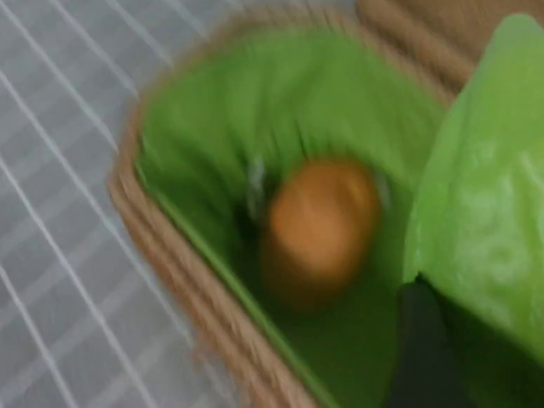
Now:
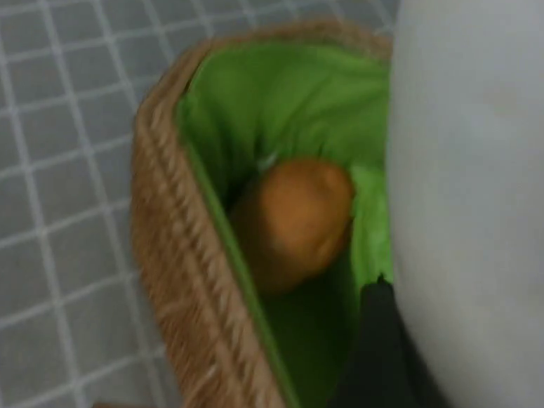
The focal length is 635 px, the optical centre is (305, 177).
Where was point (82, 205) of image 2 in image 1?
[122, 276]
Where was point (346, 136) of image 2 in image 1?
[318, 112]
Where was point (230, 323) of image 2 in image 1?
[245, 345]
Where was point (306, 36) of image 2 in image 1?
[232, 42]
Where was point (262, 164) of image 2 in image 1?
[253, 173]
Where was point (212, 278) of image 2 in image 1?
[217, 310]
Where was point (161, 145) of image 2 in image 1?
[135, 206]
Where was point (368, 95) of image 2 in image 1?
[315, 68]
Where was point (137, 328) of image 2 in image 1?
[207, 366]
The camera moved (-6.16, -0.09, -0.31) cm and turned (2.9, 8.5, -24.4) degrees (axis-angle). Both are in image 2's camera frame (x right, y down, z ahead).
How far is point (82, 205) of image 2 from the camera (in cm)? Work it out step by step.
Same point in image 1: (122, 276)
Lens distortion: small
Corrected for the turn = (122, 276) rotated by (-2.9, -8.5, 24.4) degrees = (-18, 204)
Disparity in x = -18 - 82 = -100 px
Pixels from centre = -18 - 305 = -323 px
Depth = (focal length × move right - pixels from centre × move ahead) / disparity = (635 × (-6.16) - (-323) × (-0.31)) / (-100) = (-3911.6 - 100.13) / (-100) = -4011.73 / (-100) = 40.1 cm
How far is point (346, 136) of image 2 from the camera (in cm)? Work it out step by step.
Same point in image 1: (318, 112)
Lens distortion: small
Corrected for the turn = (318, 112) rotated by (-2.9, -8.5, 24.4) degrees = (245, 135)
Disparity in x = 245 - 346 = -101 px
Pixels from centre = 245 - 305 = -60 px
Depth = (focal length × move right - pixels from centre × move ahead) / disparity = (635 × (-6.16) - (-60) × (-0.31)) / (-101) = (-3911.6 - 18.6) / (-101) = -3930.2 / (-101) = 38.9 cm
